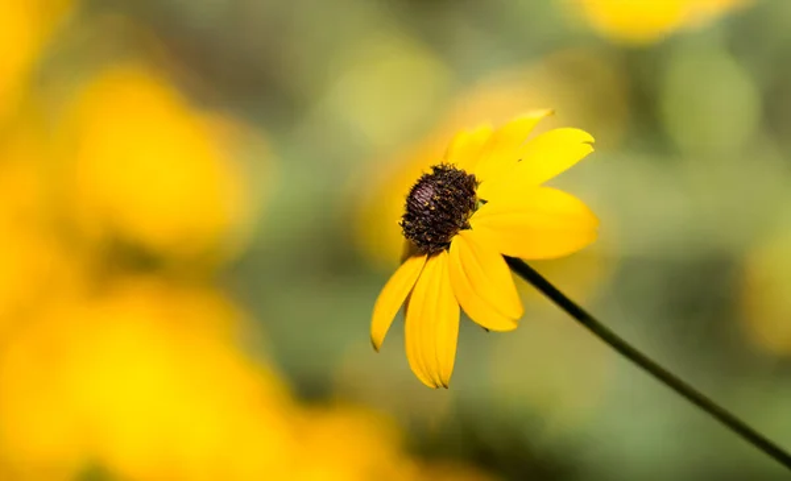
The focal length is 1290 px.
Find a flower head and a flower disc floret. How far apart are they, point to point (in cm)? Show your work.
Flower head: pixel (481, 235), depth ≈ 20.6 cm
Flower disc floret: pixel (439, 208), depth ≈ 21.4 cm
Difference across the image ≈ 0.8 cm
Depth difference = 21.4 - 20.6 = 0.8 cm
Distance = √(difference across the image² + depth difference²) = √(0.8² + 0.8²) = 1.1 cm
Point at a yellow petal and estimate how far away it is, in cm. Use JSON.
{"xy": [433, 324], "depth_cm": 20.4}
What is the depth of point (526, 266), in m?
0.197
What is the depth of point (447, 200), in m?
0.214
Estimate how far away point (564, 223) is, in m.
0.196
